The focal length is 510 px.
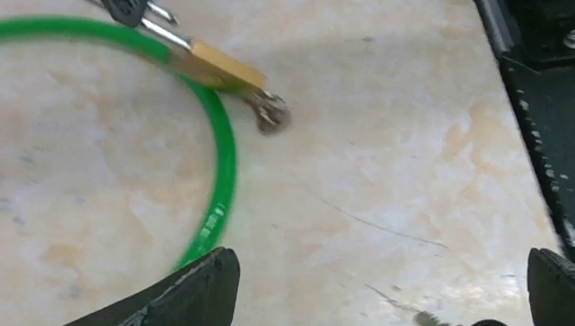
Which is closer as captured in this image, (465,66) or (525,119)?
(525,119)

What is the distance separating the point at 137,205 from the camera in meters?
0.319

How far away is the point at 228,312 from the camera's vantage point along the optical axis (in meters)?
0.146

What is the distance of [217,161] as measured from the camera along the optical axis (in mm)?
327

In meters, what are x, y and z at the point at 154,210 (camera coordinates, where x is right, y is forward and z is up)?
(-0.076, 0.315, -0.028)

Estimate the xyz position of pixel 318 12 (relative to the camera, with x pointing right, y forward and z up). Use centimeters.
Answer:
(2.5, 39.3, 11.2)

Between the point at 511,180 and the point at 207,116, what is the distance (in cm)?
19.7

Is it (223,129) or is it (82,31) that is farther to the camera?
(82,31)

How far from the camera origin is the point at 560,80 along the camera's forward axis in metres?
0.319

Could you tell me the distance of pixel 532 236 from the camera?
0.264 meters

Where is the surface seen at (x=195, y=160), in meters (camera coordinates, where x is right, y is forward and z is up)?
(-0.055, 0.331, 0.001)

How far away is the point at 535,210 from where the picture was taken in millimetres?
272

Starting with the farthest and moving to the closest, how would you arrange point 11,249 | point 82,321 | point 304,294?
1. point 11,249
2. point 304,294
3. point 82,321

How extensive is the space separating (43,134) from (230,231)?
0.150m

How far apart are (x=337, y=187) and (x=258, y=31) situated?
0.149 meters

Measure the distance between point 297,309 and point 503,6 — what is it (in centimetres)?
26.1

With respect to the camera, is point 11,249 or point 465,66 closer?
point 11,249

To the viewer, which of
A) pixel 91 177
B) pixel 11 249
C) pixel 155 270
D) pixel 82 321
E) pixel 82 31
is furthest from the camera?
pixel 82 31

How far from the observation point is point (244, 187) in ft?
1.030

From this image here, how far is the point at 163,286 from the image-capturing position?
0.385 feet

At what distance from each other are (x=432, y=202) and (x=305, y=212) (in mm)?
74

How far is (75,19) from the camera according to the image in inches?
16.63
